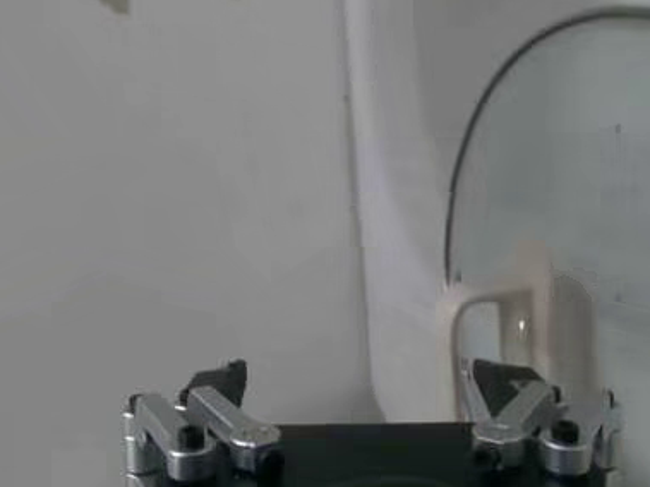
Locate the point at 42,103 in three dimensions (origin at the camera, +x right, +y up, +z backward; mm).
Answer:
(-273, 135, -542)

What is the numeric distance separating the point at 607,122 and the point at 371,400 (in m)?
0.528

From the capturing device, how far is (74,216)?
0.570m

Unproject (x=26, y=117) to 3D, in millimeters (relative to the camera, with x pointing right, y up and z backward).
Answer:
(-288, 121, -541)

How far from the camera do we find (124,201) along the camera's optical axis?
57.7 centimetres

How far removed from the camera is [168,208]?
23.17 inches

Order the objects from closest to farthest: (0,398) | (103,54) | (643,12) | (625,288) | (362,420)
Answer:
(643,12) → (625,288) → (103,54) → (0,398) → (362,420)

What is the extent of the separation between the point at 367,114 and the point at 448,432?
0.413 metres

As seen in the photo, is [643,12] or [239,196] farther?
[239,196]

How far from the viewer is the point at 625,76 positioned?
210 millimetres

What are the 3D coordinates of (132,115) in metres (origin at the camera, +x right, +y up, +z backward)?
(-0.192, 0.127, -0.562)

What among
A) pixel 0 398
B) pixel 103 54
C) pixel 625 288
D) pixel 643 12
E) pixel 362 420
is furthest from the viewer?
pixel 362 420

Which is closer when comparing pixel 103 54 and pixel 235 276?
pixel 103 54

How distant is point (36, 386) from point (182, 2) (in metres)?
0.423

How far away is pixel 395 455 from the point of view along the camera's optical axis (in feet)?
0.525

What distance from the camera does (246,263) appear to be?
619 mm

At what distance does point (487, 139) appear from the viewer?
0.318m

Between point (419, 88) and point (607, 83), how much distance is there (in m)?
0.197

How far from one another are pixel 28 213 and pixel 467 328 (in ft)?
1.441

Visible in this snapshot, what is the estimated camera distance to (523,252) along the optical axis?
297 millimetres

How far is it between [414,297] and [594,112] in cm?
26.9

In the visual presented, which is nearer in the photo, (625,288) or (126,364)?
(625,288)

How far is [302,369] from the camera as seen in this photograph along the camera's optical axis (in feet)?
2.165
